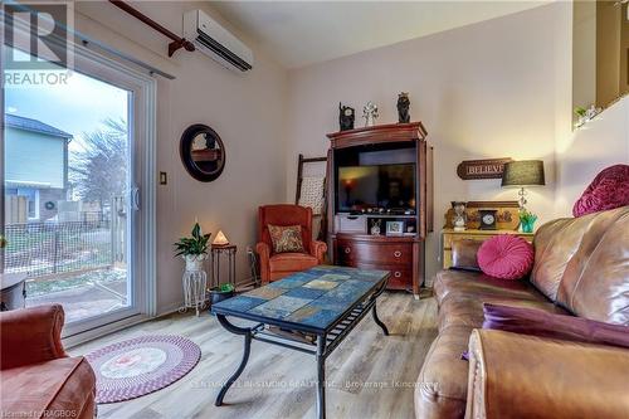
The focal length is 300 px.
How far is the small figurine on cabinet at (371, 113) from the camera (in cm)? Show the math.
Edge pixels: (369, 101), (369, 126)
Physical span ≈ 30.3 cm
Span in the image = 126 - 101 = 25 px
Depth = focal length · physical span / span in the image = 300 · 30.3 / 25 = 363.6 cm
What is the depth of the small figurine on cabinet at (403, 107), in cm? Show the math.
Edge pixels: (403, 92), (403, 123)
Physical span ≈ 35.1 cm
Span in the image = 123 - 92 = 31 px
Depth = focal length · physical span / span in the image = 300 · 35.1 / 31 = 339.7 cm
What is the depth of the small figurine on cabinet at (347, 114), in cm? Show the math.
Edge pixels: (340, 102), (340, 131)
Physical span ≈ 36.5 cm
Span in the image = 131 - 102 = 29 px
Depth = focal length · physical span / span in the image = 300 · 36.5 / 29 = 377.6 cm
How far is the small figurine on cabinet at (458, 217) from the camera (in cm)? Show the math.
Edge pixels: (459, 201), (459, 231)
Physical span ≈ 33.3 cm
Span in the image = 231 - 201 = 30 px
Depth = focal length · physical span / span in the image = 300 · 33.3 / 30 = 333.0 cm
